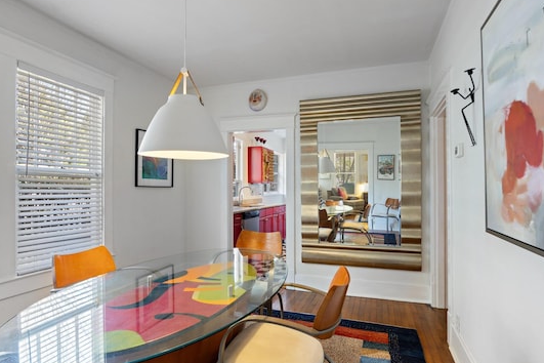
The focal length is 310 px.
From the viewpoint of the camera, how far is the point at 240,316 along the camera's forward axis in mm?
1414

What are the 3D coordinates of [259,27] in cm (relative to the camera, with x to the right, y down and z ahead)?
(-11, -136, 274)

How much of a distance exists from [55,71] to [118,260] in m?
1.91

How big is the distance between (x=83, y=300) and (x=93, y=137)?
1.96m

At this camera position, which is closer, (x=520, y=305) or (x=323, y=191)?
(x=520, y=305)

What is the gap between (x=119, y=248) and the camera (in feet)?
10.7

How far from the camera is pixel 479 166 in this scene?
5.83ft

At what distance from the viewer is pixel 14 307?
2.32 metres

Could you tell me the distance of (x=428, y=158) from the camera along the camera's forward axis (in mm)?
3486

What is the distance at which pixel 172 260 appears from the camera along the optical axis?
2.53m

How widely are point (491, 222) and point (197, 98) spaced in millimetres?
1759

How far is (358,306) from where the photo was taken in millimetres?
3354

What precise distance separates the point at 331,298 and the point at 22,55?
2855mm

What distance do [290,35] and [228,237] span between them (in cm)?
269

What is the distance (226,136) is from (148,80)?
120cm

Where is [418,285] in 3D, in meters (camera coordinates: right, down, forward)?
(1.67, 1.19, 3.49)

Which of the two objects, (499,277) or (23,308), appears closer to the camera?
(499,277)

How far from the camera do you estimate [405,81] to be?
3608 millimetres

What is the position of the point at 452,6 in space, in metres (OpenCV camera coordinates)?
(1.37, -1.33, 2.37)

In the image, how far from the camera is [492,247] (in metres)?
1.62

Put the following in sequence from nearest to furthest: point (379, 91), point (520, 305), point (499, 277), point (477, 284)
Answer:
point (520, 305), point (499, 277), point (477, 284), point (379, 91)

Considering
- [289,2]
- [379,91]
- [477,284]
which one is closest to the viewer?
[477,284]

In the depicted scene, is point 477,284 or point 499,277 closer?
point 499,277
